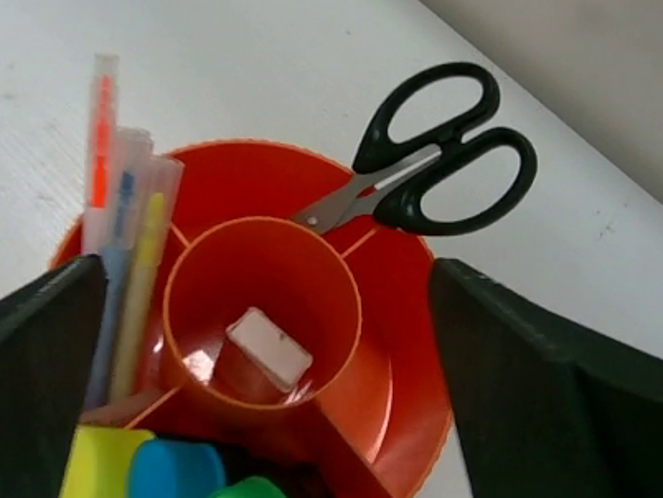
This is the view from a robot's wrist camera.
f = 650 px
Prompt: Depth check: which is nearer the camera, the organiser or the white eraser? Format: JSON
Response: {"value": "white eraser"}

Prompt: Measured side to side, is the white eraser larger than 0.03 metres? Format: JSON
Response: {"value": false}

Prompt: How far does the white eraser extend at its longest in m? Format: JSON
Response: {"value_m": 0.03}

